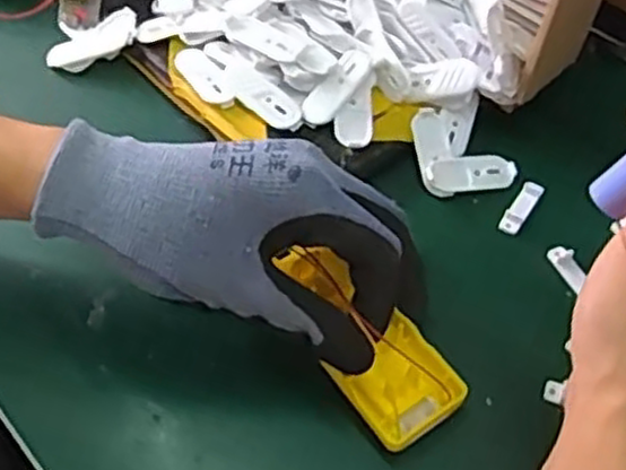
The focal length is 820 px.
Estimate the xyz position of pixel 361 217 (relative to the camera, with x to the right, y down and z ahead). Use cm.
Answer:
(1.9, -0.7, 32.1)

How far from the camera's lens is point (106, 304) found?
38.5 centimetres

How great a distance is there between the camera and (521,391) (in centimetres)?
35.5

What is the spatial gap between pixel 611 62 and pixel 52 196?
0.341m

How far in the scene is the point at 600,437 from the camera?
25.7 centimetres

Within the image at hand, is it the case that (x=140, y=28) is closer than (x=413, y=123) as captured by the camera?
No

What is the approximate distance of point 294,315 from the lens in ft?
1.051

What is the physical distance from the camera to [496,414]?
349mm

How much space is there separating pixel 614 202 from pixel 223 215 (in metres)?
0.148

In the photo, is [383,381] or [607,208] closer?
[607,208]

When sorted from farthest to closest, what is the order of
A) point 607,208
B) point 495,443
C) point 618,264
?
1. point 495,443
2. point 607,208
3. point 618,264

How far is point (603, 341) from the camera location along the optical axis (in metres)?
0.265

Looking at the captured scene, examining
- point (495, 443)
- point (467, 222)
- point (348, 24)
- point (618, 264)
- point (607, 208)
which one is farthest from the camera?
point (348, 24)

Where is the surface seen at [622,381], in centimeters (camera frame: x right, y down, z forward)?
(9.9, 4.7, 25.9)

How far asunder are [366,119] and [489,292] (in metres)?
0.113

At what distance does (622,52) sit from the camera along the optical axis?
48.7 cm

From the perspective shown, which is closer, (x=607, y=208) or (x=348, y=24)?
(x=607, y=208)

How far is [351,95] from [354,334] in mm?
154

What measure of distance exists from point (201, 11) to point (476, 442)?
29.1 cm

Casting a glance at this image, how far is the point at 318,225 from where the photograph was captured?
31.7 cm

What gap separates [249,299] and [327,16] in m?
0.209

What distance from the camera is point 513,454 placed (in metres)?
0.337

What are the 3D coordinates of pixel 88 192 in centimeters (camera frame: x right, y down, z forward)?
(-8.5, -1.6, 31.7)
